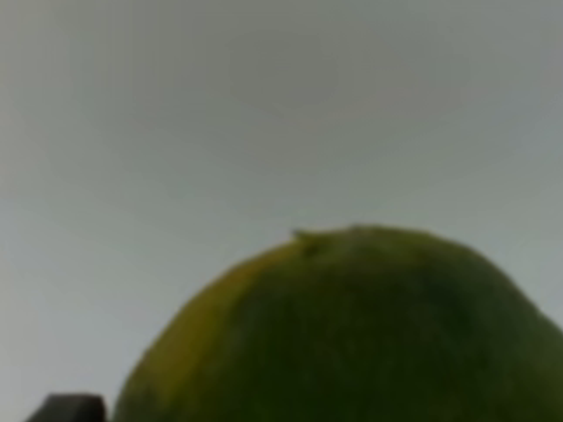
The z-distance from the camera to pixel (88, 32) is 176 mm.
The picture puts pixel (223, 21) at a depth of 176 mm.
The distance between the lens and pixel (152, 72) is 178 mm.
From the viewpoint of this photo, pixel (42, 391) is 193 mm away.
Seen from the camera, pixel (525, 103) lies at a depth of 182 mm.
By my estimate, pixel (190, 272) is 188 mm from the camera.
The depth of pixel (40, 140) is 180 mm.
